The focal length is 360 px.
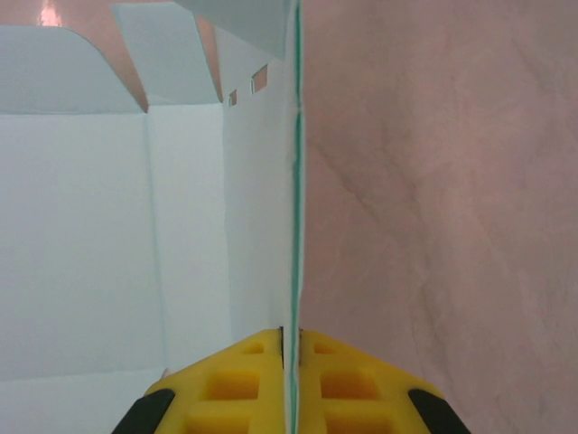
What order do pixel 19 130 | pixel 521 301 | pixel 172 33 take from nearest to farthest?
pixel 172 33 < pixel 19 130 < pixel 521 301

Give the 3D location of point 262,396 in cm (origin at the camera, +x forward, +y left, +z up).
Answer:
(6.1, 0.4, -3.1)

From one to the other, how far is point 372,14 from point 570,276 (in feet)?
0.697

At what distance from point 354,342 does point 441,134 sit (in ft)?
0.456

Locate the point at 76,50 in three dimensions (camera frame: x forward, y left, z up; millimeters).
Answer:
(150, 89, 72)

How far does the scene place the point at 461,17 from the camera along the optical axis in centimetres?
21.9

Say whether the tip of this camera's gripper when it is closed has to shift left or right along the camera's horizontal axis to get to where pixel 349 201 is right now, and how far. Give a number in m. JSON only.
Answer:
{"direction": "right", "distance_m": 0.038}

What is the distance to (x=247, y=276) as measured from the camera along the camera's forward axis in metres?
0.182

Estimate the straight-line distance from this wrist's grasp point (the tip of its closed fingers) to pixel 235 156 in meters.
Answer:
0.113

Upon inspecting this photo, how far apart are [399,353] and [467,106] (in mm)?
160

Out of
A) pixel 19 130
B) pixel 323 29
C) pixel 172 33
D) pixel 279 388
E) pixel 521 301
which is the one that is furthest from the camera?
pixel 521 301

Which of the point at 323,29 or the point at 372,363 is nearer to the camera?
the point at 372,363

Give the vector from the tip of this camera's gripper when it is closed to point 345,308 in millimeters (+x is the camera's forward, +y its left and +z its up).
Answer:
(122, -35, -20)

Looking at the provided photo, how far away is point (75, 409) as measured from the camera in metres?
0.196

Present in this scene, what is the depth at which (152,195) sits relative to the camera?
19.4cm

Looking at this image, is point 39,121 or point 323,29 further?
point 323,29

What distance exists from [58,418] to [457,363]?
0.239 meters

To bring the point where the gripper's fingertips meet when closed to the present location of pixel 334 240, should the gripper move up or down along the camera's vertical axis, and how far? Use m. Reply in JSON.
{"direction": "up", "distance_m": 0.022}

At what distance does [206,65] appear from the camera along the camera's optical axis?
0.550 ft

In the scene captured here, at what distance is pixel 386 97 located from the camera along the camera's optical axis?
0.704 ft

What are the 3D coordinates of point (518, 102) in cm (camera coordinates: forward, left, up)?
(22.5, -15.0, 7.4)

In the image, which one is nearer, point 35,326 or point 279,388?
point 279,388

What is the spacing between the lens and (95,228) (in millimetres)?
192

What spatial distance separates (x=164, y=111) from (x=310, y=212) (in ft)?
0.323

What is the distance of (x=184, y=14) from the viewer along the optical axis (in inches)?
5.53

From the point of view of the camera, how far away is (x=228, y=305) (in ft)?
0.662

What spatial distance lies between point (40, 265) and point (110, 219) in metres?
0.045
